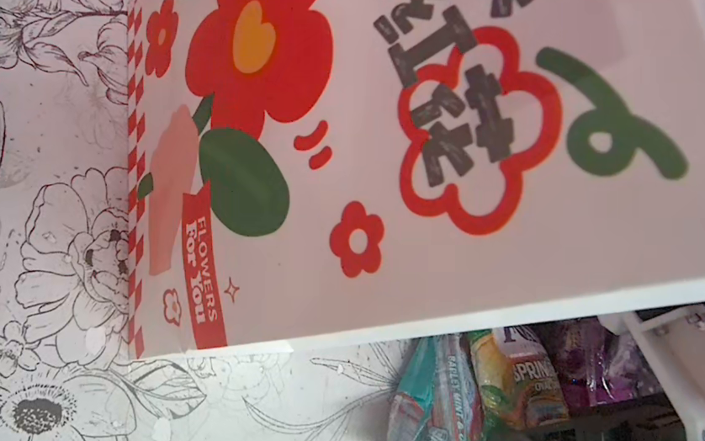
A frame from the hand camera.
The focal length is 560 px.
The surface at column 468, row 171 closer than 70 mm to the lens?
nope
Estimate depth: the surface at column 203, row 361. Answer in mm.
320 mm
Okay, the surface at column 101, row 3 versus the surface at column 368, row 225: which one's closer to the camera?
the surface at column 368, row 225
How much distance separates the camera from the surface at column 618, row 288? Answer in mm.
132 mm
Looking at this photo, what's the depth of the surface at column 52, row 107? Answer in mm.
288 mm
